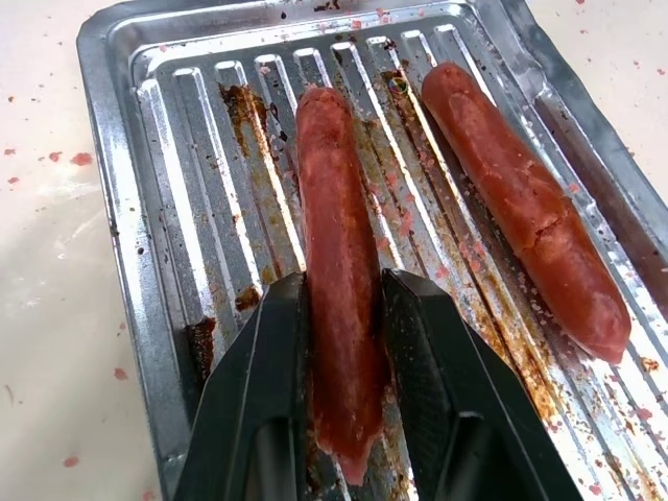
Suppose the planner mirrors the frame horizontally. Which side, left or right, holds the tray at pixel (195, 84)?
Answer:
Right.
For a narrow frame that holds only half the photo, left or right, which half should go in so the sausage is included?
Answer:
Right.
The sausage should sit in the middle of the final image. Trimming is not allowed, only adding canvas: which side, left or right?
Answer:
Right.
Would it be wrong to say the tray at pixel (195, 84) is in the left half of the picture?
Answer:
No.
